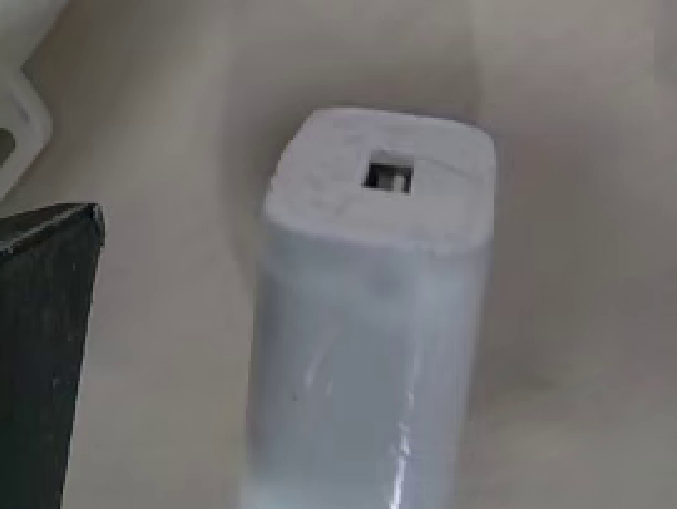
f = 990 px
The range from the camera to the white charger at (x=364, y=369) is 9.5 centimetres.
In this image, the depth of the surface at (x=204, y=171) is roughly 12.2 centimetres.
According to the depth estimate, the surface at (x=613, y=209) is 11.6 centimetres from the camera.
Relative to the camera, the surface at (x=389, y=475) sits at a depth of 9.9 centimetres.
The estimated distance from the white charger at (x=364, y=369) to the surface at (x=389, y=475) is 1.2 centimetres.
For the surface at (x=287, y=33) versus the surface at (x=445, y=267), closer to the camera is the surface at (x=445, y=267).
